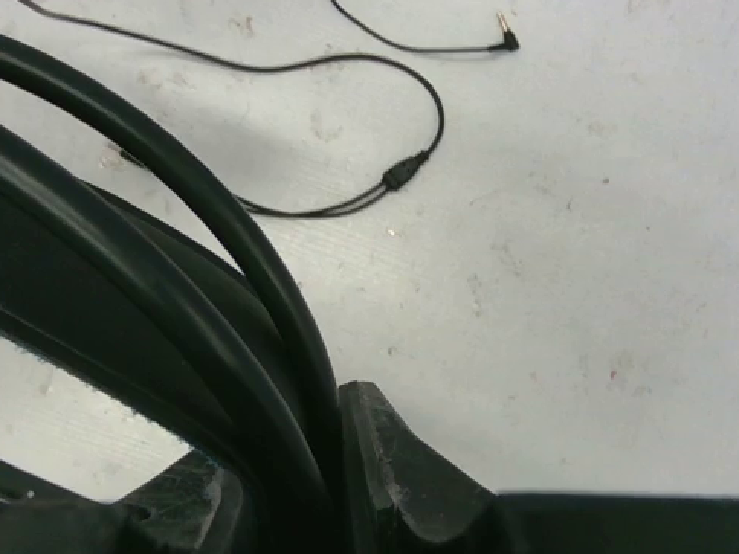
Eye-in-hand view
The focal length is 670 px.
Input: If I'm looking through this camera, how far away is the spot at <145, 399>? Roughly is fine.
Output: In camera coordinates, the spot at <145, 399> has a depth of 8 centimetres.
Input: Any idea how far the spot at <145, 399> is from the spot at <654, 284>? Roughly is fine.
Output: The spot at <145, 399> and the spot at <654, 284> are 44 centimetres apart.
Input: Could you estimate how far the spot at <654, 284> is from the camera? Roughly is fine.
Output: The spot at <654, 284> sits 46 centimetres from the camera.
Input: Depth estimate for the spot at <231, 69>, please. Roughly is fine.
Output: The camera is separated from the spot at <231, 69> by 47 centimetres.
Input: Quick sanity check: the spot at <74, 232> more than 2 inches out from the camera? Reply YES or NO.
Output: YES
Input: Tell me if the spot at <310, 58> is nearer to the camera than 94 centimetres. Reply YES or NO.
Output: YES
